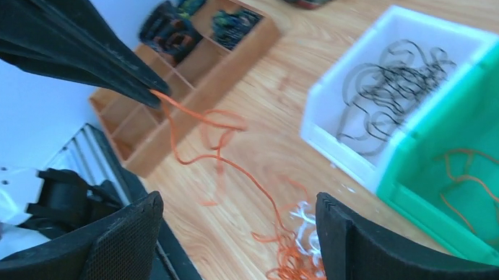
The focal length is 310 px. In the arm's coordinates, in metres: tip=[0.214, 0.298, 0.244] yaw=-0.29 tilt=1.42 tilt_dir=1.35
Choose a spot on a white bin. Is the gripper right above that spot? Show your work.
White bin: pixel (466, 42)
Spot straight below the gripper: (341, 277)
Gap right in the picture ≈ 0.166 m
Gap up in the picture ≈ 0.192 m
Picture right, in the arm's axes = (cos(yaw), sin(yaw)) = (cos(-0.29), sin(-0.29)) = (0.958, -0.286)
Picture up, in the arm's axes = (-sin(yaw), cos(yaw)) = (0.286, 0.958)
Move = gap right * picture right + gap up * picture up = 0.166 * (0.958, -0.286) + 0.192 * (0.286, 0.958) = (0.214, 0.136) m
Target = tip + move = (0.214, 0.298) + (0.214, 0.136) = (0.428, 0.434) m
Distance to move = sqrt(0.214^2 + 0.136^2) = 0.254 m
Lined up (within 0.02 m)? 0.254 >= 0.02, so no
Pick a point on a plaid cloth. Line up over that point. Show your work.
Plaid cloth: pixel (232, 25)
Spot straight below the gripper: (341, 277)
Gap right in the picture ≈ -0.107 m
Gap up in the picture ≈ 0.394 m
Picture right, in the arm's axes = (cos(yaw), sin(yaw)) = (cos(-0.29), sin(-0.29)) = (0.958, -0.286)
Picture up, in the arm's axes = (-sin(yaw), cos(yaw)) = (0.286, 0.958)
Move = gap right * picture right + gap up * picture up = -0.107 * (0.958, -0.286) + 0.394 * (0.286, 0.958) = (0.010, 0.408) m
Target = tip + move = (0.214, 0.298) + (0.010, 0.408) = (0.224, 0.706) m
Distance to move = sqrt(0.010^2 + 0.408^2) = 0.408 m
Lined up to begin with (within 0.02 m)? 0.408 >= 0.02, so no
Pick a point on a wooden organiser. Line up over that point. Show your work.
Wooden organiser: pixel (200, 95)
Spot straight below the gripper: (341, 277)
Gap right in the picture ≈ -0.180 m
Gap up in the picture ≈ 0.291 m
Picture right, in the arm's axes = (cos(yaw), sin(yaw)) = (cos(-0.29), sin(-0.29)) = (0.958, -0.286)
Picture up, in the arm's axes = (-sin(yaw), cos(yaw)) = (0.286, 0.958)
Move = gap right * picture right + gap up * picture up = -0.180 * (0.958, -0.286) + 0.291 * (0.286, 0.958) = (-0.089, 0.330) m
Target = tip + move = (0.214, 0.298) + (-0.089, 0.330) = (0.125, 0.628) m
Distance to move = sqrt((-0.089)^2 + 0.330^2) = 0.342 m
Lined up to begin with (within 0.02 m)? 0.342 >= 0.02, so no
